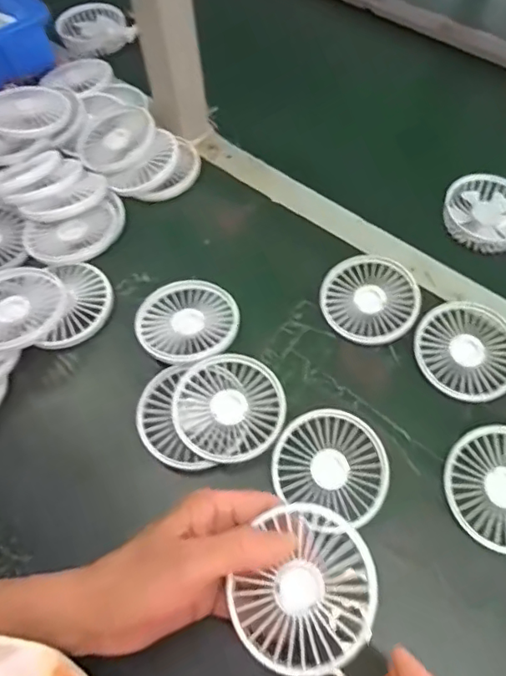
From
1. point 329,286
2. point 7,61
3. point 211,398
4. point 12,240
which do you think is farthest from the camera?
point 7,61

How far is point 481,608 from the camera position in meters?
0.391

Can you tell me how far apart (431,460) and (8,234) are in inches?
17.80

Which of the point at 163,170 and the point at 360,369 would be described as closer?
the point at 360,369

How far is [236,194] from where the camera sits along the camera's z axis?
1.856 feet

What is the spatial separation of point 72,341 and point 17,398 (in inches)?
2.49

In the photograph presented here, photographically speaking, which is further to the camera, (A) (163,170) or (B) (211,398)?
(A) (163,170)

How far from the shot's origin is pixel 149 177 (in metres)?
0.550

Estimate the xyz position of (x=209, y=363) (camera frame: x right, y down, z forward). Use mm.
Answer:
(-35, 19, 465)

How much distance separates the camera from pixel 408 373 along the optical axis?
46.2 centimetres

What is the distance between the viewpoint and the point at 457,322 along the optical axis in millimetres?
471

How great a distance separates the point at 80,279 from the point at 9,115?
0.207m

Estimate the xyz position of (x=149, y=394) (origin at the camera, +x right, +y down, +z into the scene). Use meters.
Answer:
(-0.084, 0.044, 0.460)

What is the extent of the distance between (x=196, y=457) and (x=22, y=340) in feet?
0.562

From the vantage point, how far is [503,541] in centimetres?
39.6

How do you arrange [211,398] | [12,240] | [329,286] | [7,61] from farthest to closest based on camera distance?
[7,61], [12,240], [329,286], [211,398]

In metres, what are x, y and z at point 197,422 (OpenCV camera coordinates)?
(-0.042, 0.064, 0.443)

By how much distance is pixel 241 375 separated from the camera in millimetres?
466

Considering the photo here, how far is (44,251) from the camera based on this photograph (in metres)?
0.526

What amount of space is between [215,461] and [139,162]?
0.317 m

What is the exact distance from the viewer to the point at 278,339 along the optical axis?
0.491 meters

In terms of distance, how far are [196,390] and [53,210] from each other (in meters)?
0.228

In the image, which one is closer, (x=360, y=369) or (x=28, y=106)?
(x=360, y=369)
